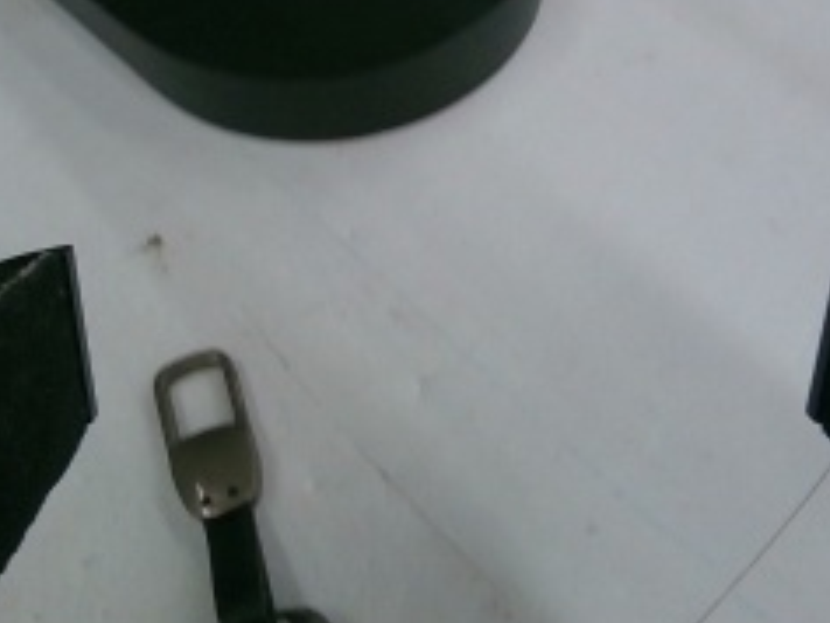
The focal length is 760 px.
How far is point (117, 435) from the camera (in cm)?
19.0
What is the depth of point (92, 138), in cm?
23.9
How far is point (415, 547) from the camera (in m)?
0.175
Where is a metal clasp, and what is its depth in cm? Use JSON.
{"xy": [215, 456], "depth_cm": 17.9}
